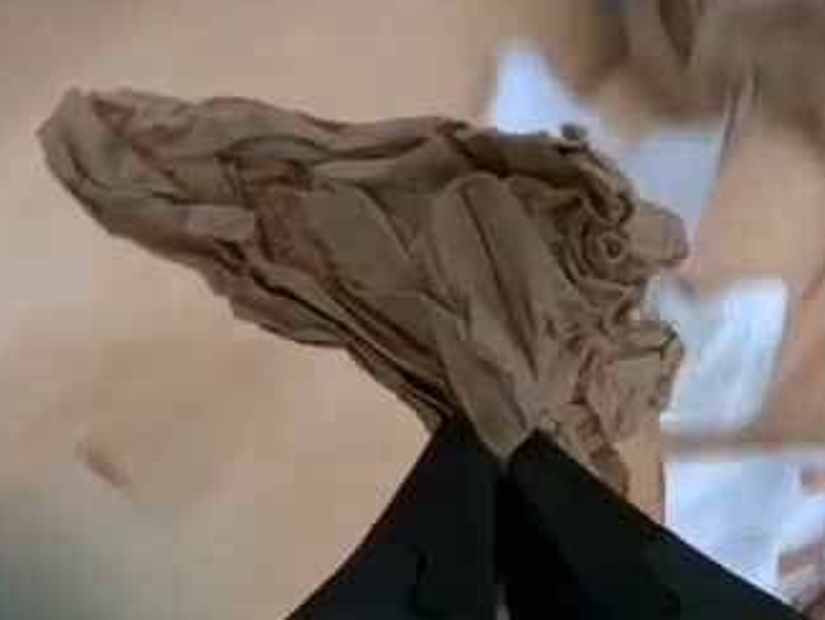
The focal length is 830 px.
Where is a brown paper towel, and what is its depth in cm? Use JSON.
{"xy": [392, 257], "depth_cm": 11.0}
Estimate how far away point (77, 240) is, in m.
0.273
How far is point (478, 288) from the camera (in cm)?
10.9
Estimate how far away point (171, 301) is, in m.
0.279
